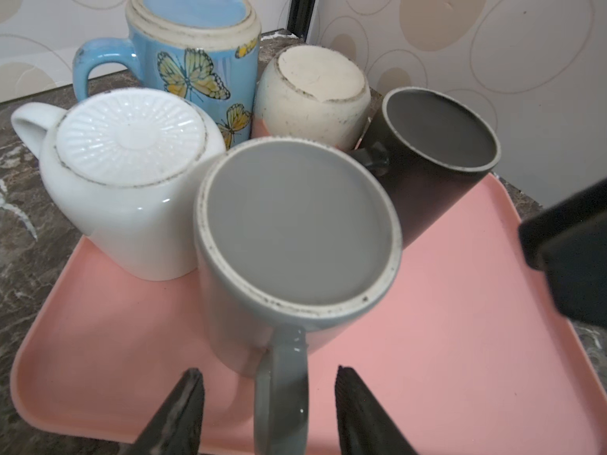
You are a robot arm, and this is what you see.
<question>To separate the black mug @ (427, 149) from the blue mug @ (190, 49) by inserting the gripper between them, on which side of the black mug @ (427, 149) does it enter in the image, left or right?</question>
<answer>left</answer>
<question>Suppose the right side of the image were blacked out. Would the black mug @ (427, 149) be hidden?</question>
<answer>yes</answer>
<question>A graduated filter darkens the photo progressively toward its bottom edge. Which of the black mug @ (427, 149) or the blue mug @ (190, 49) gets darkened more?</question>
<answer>the black mug</answer>
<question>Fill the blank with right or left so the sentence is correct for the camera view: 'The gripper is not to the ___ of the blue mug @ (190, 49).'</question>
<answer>left</answer>
